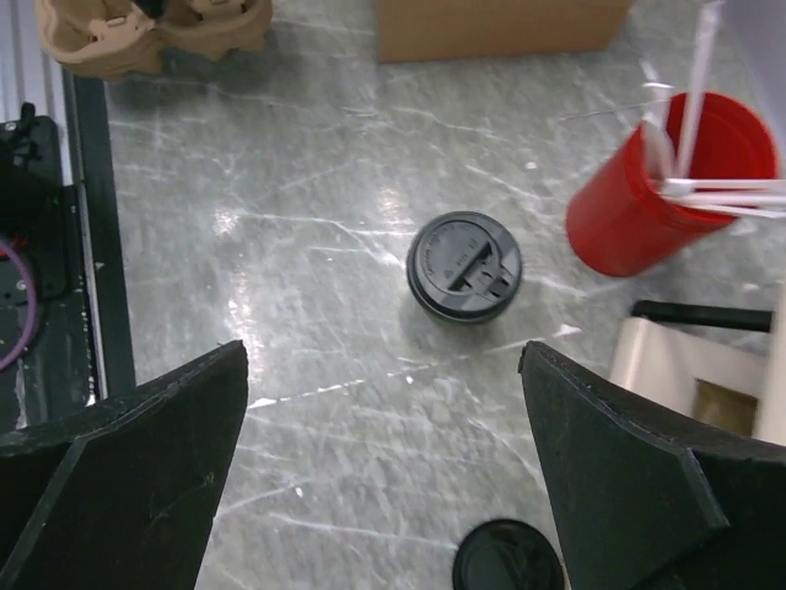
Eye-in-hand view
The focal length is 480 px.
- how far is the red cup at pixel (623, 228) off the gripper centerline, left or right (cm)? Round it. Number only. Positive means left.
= -19
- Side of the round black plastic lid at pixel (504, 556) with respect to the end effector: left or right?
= right
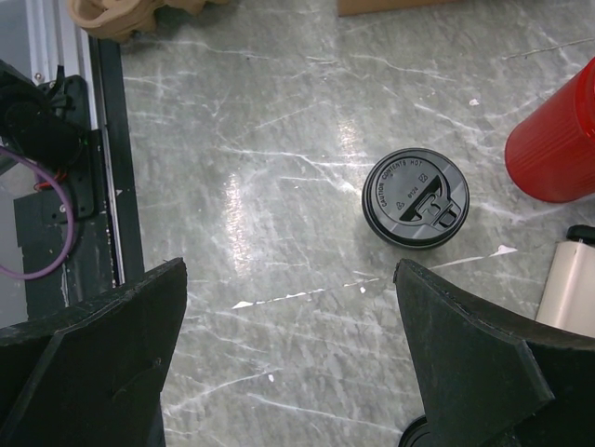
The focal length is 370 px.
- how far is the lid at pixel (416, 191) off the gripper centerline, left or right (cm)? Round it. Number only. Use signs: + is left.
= -10
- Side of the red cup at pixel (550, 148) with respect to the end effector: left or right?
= right
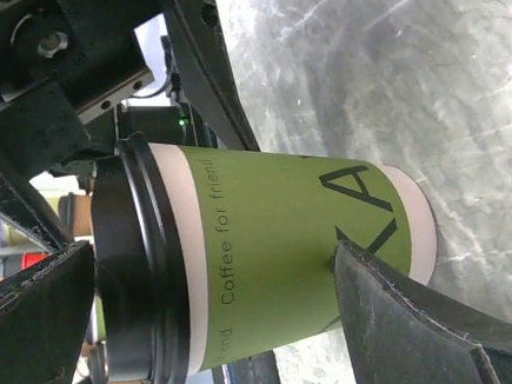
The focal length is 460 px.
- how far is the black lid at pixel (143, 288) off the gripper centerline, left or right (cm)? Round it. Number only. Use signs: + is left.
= 2
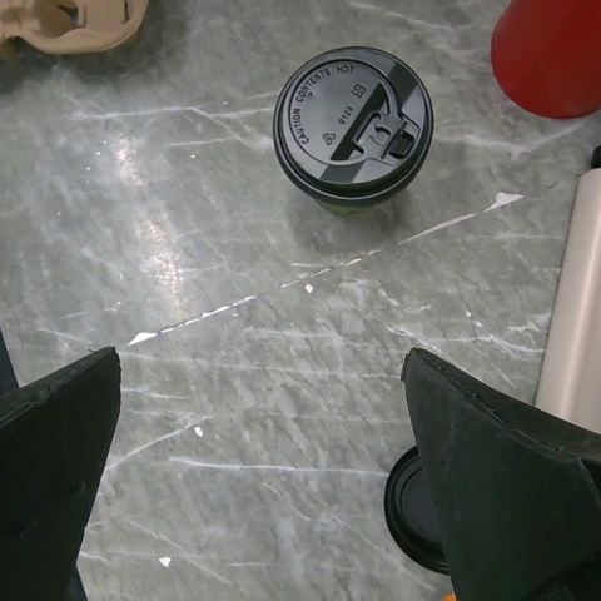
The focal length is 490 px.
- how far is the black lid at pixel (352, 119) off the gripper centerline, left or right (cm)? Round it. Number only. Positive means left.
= -4
